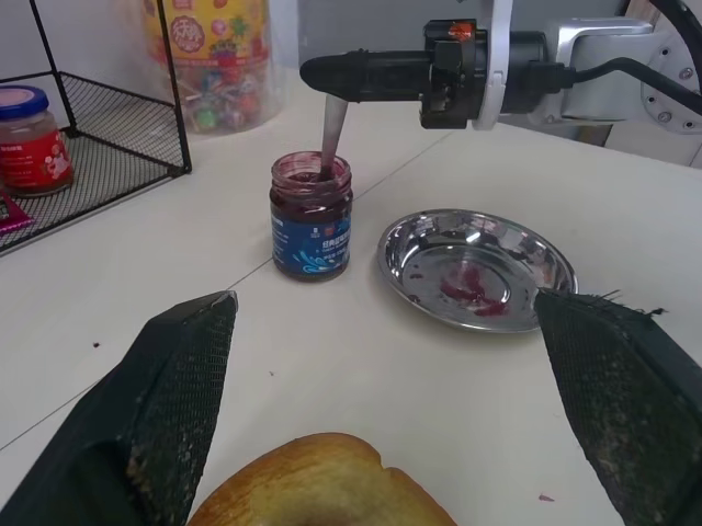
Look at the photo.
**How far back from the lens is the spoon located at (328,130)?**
Maybe 0.293m.

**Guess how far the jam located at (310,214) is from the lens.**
The jam located at (310,214) sits about 0.287m away.

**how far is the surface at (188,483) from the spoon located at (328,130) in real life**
My estimate is 0.255m.

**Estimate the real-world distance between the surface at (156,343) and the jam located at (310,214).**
~0.222m

